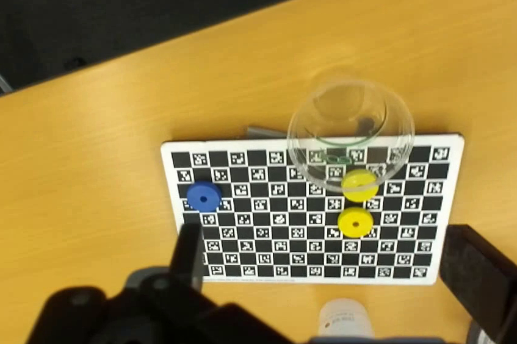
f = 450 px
The round yellow block at 356,219 sits 0.477 m from the camera.
The round blue block at 204,194 has a width of 0.038 m.
The real-world width of the round yellow block at 356,219 is close to 0.037 m.
The round blue block at 204,194 lies at a distance from the round yellow block at 356,219 of about 0.165 m.
